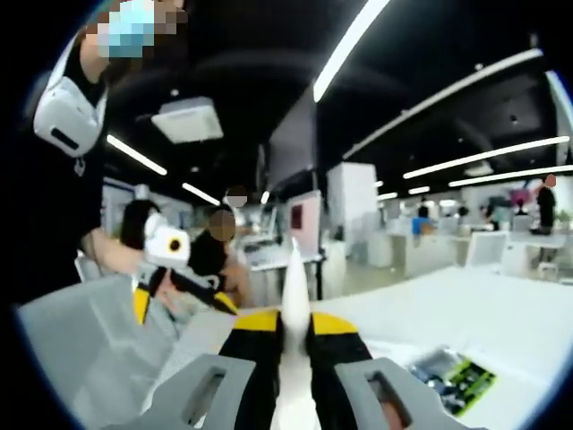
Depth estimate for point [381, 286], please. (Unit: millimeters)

About 2490mm.

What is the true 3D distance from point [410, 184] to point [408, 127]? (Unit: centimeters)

It comes to 212.2cm.

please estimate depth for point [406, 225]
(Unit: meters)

It's roughly 2.757m from the lens.

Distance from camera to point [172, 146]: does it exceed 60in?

Yep

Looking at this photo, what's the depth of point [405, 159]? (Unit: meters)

It's roughly 4.183m from the lens.

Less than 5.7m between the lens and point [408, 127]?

Yep

